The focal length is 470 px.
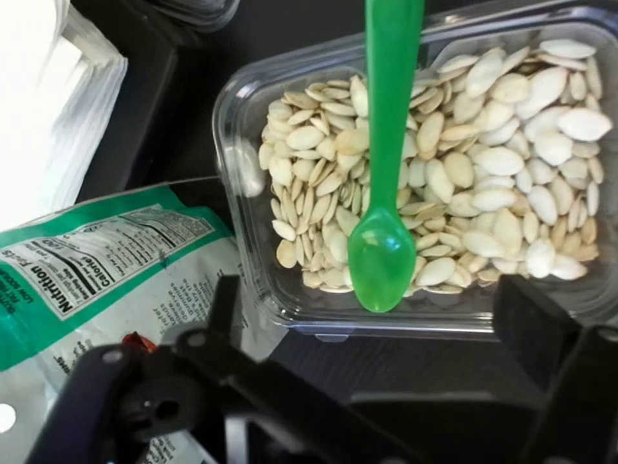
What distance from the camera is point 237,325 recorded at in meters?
0.135

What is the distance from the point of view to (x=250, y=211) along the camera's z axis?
0.252m

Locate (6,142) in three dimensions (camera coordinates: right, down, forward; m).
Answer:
(-0.176, -0.052, 0.265)

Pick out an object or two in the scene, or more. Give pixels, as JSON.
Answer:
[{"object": "clear box", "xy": [426, 323]}, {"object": "green spoon", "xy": [384, 149]}]

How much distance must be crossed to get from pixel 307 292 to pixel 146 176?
6.36 inches

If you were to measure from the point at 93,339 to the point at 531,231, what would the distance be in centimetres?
20.7

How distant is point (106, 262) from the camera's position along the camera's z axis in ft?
0.751

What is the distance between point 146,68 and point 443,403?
25.1 cm

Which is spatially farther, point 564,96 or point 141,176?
point 141,176

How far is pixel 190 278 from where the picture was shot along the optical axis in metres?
0.265

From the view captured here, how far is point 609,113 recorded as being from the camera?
202 mm

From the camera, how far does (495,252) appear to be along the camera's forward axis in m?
0.234

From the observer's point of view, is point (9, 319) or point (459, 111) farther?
point (459, 111)

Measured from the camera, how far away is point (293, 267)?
0.894 ft

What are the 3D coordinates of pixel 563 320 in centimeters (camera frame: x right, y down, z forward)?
(6.8, 2.4, 13.1)

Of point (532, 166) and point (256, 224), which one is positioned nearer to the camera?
point (532, 166)

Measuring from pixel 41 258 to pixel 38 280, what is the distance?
0.57 inches

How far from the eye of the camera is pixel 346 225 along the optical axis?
248 mm
